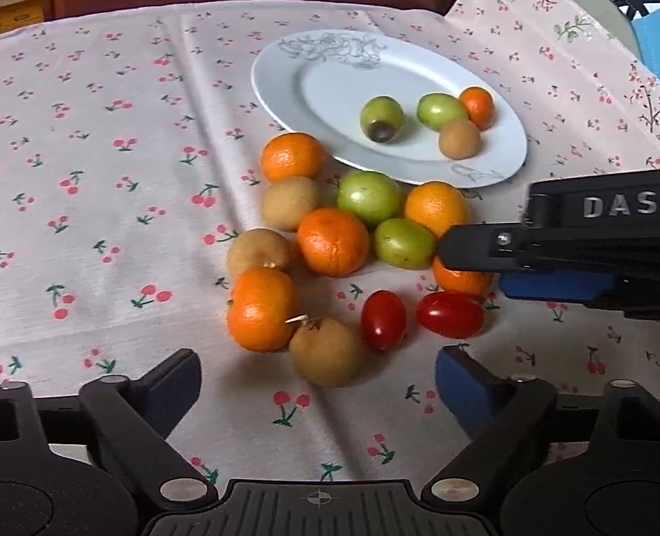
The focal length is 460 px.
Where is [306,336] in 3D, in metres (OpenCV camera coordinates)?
(-0.009, 0.025, 0.170)

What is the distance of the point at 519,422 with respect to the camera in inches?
3.17

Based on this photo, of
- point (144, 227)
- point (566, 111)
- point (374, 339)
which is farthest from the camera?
point (566, 111)

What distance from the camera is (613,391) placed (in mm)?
87

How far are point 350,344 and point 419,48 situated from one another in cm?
31.1

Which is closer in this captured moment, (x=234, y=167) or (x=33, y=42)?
(x=234, y=167)

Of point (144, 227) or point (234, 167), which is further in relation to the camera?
point (234, 167)

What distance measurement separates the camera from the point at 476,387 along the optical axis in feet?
0.358

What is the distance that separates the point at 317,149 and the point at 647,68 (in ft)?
0.995

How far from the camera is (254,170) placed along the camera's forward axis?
0.249m

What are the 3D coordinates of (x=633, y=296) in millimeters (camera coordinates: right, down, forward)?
(127, 14, 164)

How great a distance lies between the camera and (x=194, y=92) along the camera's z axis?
0.289 metres

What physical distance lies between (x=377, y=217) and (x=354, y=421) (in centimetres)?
10.0

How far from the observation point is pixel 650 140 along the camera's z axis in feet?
1.042

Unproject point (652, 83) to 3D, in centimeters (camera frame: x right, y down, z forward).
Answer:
(27.5, -15.2, 29.8)

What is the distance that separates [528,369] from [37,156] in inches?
11.36

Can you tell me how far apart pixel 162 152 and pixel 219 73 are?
9.7 centimetres

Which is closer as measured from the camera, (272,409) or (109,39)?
(272,409)

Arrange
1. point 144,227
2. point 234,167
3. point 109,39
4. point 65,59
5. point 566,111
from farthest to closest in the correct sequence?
1. point 566,111
2. point 109,39
3. point 65,59
4. point 234,167
5. point 144,227

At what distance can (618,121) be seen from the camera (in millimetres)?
341

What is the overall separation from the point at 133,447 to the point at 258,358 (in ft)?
0.362

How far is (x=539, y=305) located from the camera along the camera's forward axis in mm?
227

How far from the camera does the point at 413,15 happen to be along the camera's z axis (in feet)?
1.466
